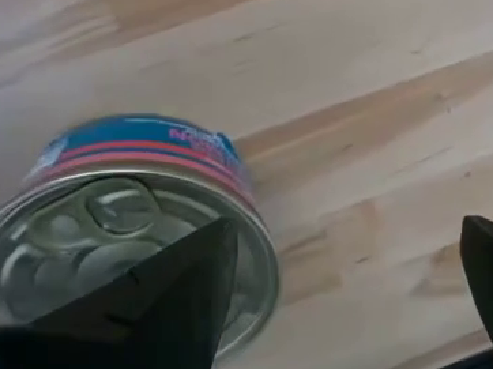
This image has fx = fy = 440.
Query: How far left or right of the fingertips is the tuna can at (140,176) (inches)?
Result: Left by 2.1 in.
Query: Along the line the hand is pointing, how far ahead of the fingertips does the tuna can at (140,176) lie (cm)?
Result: 0.7 cm.
